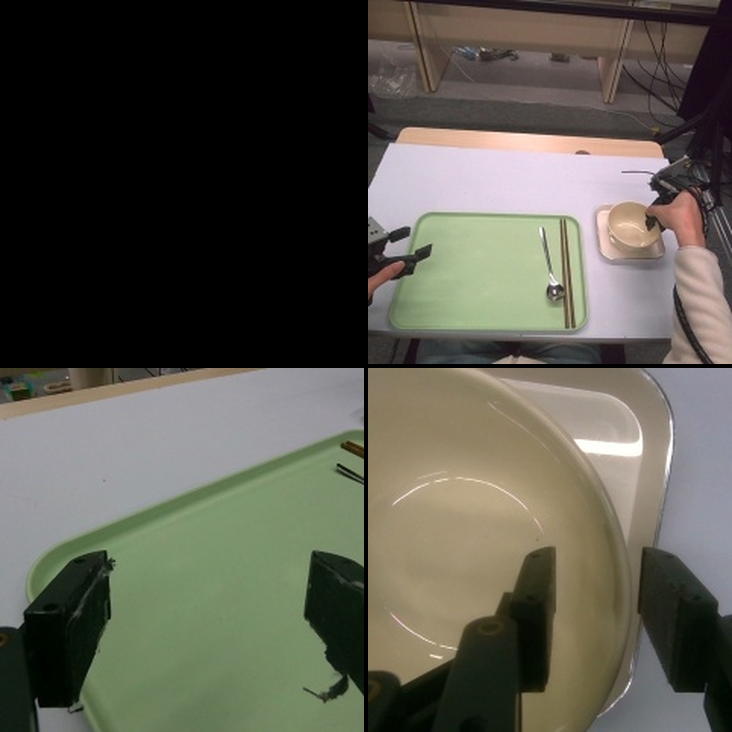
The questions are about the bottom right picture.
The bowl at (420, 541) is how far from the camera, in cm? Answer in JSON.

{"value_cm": 16.3}

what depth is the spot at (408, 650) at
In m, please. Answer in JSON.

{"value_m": 0.167}

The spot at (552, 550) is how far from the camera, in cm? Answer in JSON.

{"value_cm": 10.2}

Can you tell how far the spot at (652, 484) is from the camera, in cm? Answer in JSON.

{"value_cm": 13.9}

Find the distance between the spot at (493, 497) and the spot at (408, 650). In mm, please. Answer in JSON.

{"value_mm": 88}

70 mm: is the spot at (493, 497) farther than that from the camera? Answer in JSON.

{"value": true}

